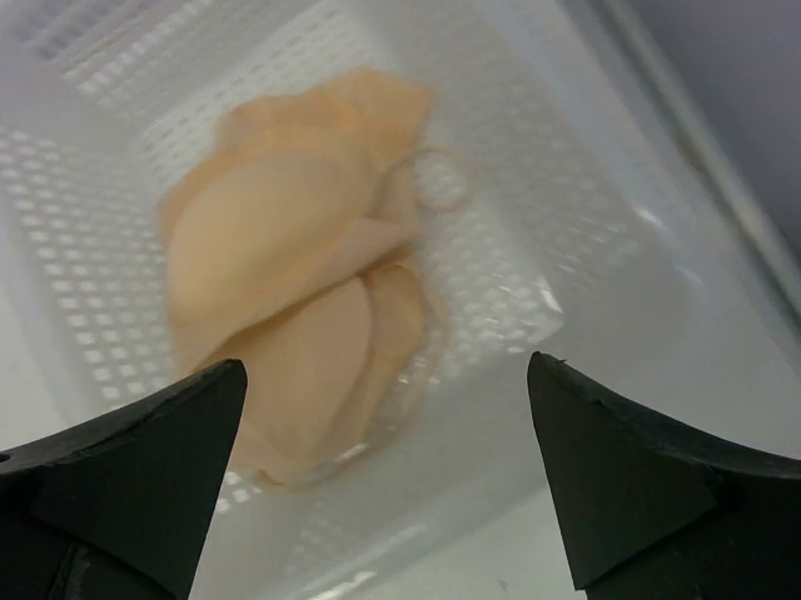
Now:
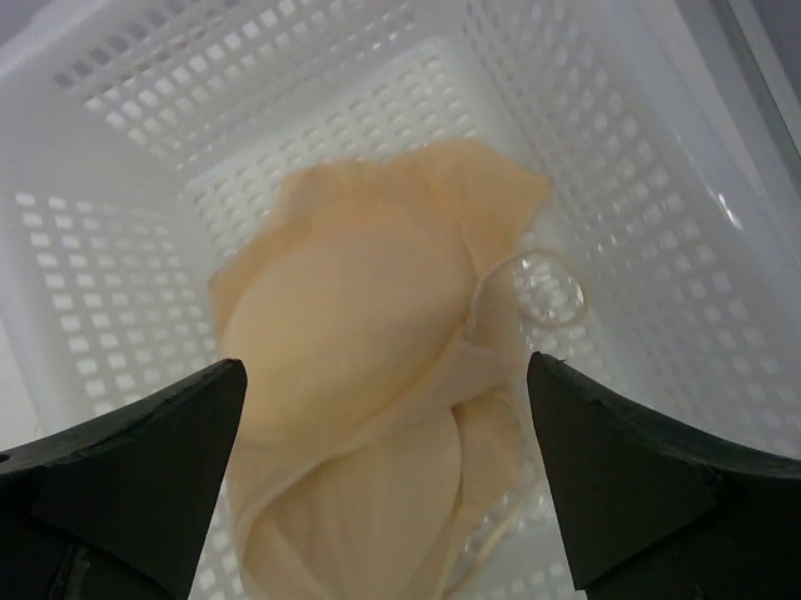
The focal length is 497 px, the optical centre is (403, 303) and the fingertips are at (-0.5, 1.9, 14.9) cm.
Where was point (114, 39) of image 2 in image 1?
[82, 15]
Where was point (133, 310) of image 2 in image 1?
[94, 235]
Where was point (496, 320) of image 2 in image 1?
[397, 206]
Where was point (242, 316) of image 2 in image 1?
[183, 227]
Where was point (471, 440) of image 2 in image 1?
[380, 303]
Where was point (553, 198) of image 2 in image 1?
[441, 105]
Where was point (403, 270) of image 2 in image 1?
[313, 171]
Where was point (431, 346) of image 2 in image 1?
[338, 225]
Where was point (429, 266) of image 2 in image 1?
[336, 166]
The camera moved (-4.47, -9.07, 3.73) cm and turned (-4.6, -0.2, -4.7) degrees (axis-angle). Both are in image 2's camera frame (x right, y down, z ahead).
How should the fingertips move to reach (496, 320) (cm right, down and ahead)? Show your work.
Same point in image 1: (397, 206)
Lens distortion: small
Corrected for the turn = (397, 206) rotated by (4.6, 0.2, 4.7) degrees = (408, 164)
Parallax in y = 164 - 320 = -156 px
Pixels from centre = 164 - 303 = -139 px
Depth = (focal length * move down - pixels from centre * move ahead) / parallax = (497 * (-9.07) - (-139) * 3.73) / (-156) = (-4507.79 - (-518.47)) / (-156) = -3989.32 / (-156) = 25.6 cm
Right of the camera = (x - centre x) * depth / focal length = (496 - 403) * 25.6 / 497 = 4.8 cm
Down from the camera = (y - centre y) * depth / focal length = (320 - 303) * 25.6 / 497 = 0.9 cm
From the fingertips = (right, down, depth) - fingertips = (4.8, 0.9, 25.6) - (-0.5, 1.9, 14.9) = (5.3, -1.0, 10.7) cm
Would the fingertips close on that exact spot? no
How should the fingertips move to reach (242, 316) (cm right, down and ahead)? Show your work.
Same point in image 1: (183, 227)
Lens distortion: small
Corrected for the turn = (183, 227) rotated by (4.6, 0.2, 4.7) degrees = (190, 168)
Parallax in y = 168 - 316 = -148 px
Pixels from centre = 168 - 303 = -135 px
Depth = (focal length * move down - pixels from centre * move ahead) / parallax = (497 * (-9.07) - (-135) * 3.73) / (-148) = (-4507.79 - (-503.55)) / (-148) = -4004.24 / (-148) = 27.1 cm
Right of the camera = (x - centre x) * depth / focal length = (242 - 403) * 27.1 / 497 = -8.8 cm
Down from the camera = (y - centre y) * depth / focal length = (316 - 303) * 27.1 / 497 = 0.7 cm
From the fingertips = (right, down, depth) - fingertips = (-8.8, 0.7, 27.1) - (-0.5, 1.9, 14.9) = (-8.3, -1.2, 12.2) cm
Would the fingertips close on that exact spot? no
